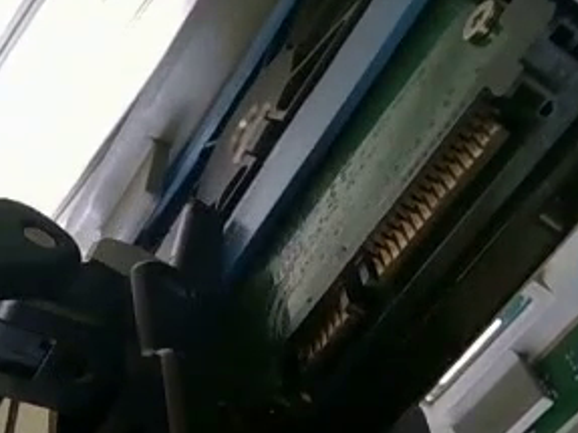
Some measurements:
Depth-wise, which is further back, the point at column 218, row 248 or the disk located at column 379, row 212? Return JSON. -> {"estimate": "point at column 218, row 248"}
How much distance separates the camera from the point at column 228, row 260 (m)? Return JSON. -> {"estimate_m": 0.141}
Estimate the real-world distance between the disk located at column 379, row 212 and the point at column 218, row 248. (Unit: m) Return JSON. -> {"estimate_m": 0.045}
I want to know how far the point at column 431, row 125 is from the camera. (Unit: m) Return JSON. -> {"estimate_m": 0.110}
Along the viewing direction, how far away is the point at column 27, row 228 (m)? Return JSON. -> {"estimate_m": 0.113}
what is distance of the point at column 365, row 289 to the camera
(Unit: m) Return JSON. -> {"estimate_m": 0.109}
Report the point-to-point distance between the point at column 27, row 228 and the point at column 367, row 59. (Unit: m) Return JSON. -> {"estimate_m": 0.058}
